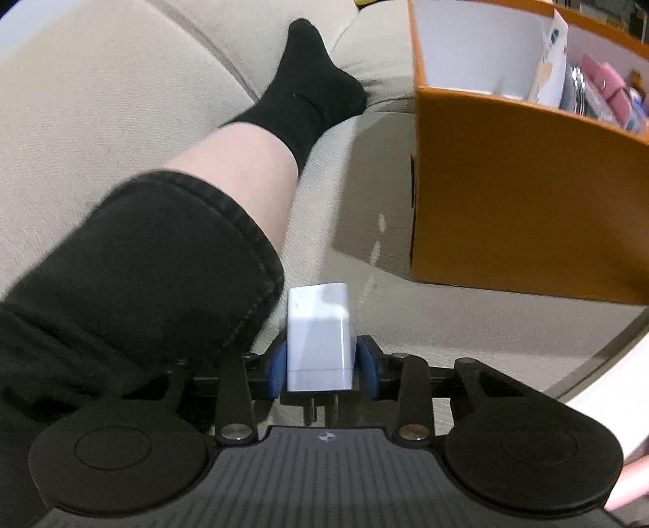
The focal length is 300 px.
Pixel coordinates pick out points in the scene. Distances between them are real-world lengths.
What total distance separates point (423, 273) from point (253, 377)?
111mm

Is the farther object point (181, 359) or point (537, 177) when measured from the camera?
point (181, 359)

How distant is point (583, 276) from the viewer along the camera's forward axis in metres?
0.125

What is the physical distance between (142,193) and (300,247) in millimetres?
112

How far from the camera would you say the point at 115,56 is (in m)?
0.155

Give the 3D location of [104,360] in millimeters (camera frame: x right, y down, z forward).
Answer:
(-78, 32, 82)

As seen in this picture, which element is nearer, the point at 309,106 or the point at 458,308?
the point at 458,308

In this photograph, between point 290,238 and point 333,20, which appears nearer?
point 290,238

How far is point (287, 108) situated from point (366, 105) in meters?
0.095

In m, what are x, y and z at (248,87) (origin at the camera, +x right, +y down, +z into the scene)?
(-0.084, -0.197, 0.277)

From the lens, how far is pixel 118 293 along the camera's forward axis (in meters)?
0.096

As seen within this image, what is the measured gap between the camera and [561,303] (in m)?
0.146

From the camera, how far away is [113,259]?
3.98 inches

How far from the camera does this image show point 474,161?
9.1 centimetres

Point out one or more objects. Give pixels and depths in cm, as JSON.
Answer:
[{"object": "small white plug charger", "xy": [319, 337], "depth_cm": 13.3}]

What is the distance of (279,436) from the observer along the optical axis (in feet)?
0.195

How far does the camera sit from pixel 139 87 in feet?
0.581

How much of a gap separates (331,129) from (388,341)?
210 millimetres
